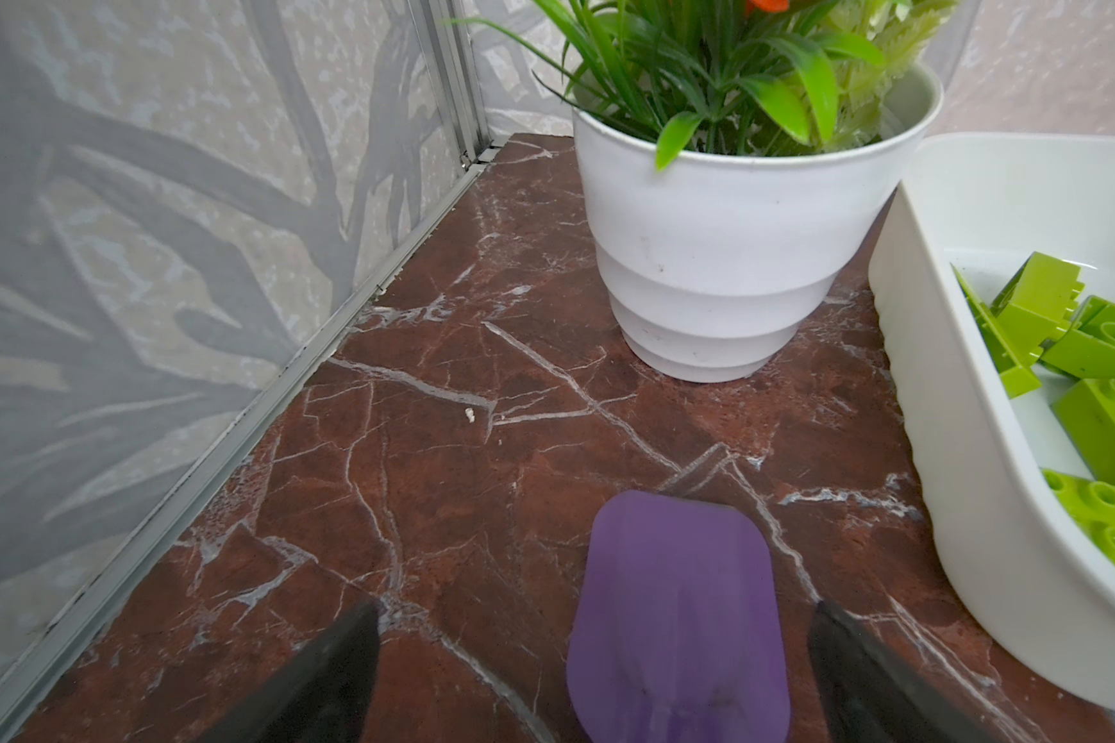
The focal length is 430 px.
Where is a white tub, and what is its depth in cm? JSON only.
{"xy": [1105, 204], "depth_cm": 22.9}
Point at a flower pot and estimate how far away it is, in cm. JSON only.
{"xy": [725, 238], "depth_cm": 13.9}
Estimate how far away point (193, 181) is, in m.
0.242
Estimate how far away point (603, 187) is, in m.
0.153
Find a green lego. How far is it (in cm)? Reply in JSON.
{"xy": [1037, 300], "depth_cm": 19.6}
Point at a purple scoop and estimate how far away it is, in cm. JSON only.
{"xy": [674, 668], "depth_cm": 12.7}
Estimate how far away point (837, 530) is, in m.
0.174
